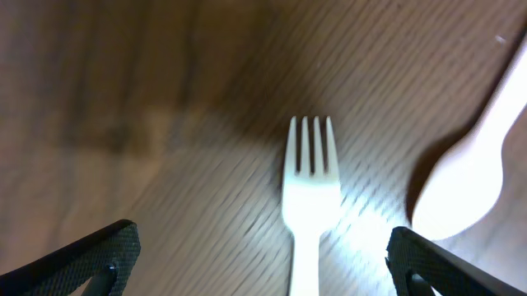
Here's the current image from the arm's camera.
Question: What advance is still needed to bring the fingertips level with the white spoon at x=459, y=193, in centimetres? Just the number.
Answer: 3.1

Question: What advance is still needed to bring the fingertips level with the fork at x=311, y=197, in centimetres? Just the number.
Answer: 3.1

